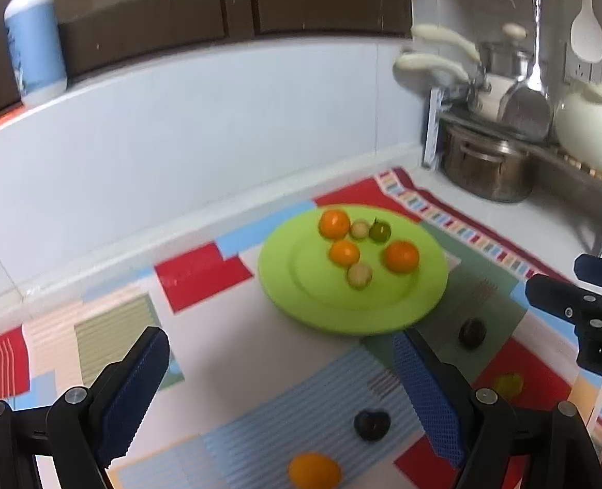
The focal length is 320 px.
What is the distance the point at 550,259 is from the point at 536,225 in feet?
0.298

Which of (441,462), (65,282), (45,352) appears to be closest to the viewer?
(441,462)

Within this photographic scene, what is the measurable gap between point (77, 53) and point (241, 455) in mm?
446

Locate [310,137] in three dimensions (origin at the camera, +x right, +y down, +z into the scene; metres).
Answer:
(0.014, -0.151, 0.434)

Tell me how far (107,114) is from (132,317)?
226 millimetres

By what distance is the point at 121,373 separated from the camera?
7.4cm

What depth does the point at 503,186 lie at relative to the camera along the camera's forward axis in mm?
461

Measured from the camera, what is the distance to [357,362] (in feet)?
0.896

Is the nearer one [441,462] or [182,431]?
[441,462]

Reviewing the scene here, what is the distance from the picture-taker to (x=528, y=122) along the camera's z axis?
386mm

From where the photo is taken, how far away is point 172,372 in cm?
26.6

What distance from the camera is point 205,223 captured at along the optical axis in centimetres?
38.8

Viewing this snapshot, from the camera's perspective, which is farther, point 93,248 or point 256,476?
point 93,248

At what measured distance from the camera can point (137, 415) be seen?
7.4 cm

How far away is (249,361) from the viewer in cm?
27.8

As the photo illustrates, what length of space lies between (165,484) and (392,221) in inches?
15.57

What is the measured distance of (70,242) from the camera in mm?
302

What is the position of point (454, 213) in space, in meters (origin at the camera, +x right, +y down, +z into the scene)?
(0.244, -0.049, 0.462)

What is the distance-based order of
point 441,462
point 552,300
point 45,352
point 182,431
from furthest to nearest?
point 45,352, point 182,431, point 441,462, point 552,300

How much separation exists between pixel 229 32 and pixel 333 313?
0.374 m

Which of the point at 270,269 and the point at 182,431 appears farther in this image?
the point at 270,269

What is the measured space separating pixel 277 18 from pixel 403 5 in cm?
29.6

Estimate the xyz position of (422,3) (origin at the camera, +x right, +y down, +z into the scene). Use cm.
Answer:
(24.9, -47.2, 46.0)
